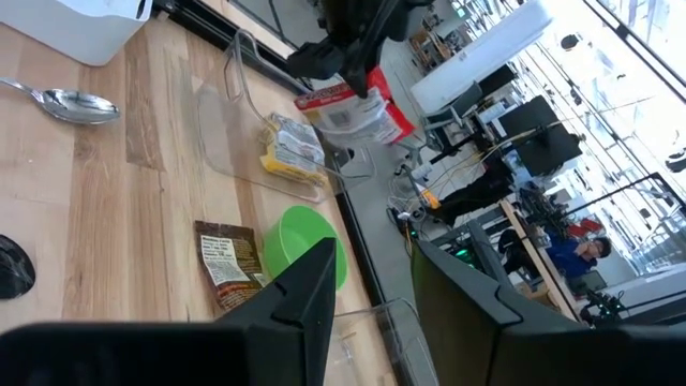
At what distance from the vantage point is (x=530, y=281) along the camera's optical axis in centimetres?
299.0

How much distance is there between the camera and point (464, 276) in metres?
0.078

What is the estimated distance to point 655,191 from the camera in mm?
3250

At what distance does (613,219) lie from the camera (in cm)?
342.3

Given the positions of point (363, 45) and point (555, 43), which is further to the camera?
point (555, 43)

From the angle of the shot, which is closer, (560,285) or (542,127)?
(560,285)

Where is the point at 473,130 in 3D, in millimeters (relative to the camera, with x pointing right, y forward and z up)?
(1336, 3573, 662)

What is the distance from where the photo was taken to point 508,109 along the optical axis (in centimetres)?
321.4

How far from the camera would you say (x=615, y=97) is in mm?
3896

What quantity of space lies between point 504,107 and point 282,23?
229.8cm

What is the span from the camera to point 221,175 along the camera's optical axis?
0.439 metres

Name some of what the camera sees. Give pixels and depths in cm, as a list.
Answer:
- yellow packet [292, 150]: 44.6 cm

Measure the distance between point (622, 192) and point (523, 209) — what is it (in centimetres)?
100.7

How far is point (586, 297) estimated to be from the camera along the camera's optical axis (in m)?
2.891

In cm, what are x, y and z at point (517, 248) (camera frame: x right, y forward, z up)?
(145.7, 290.5, -44.8)

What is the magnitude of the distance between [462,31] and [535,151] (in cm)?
224.8

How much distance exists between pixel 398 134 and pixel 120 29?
342mm

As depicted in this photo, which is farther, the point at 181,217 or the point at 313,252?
the point at 181,217
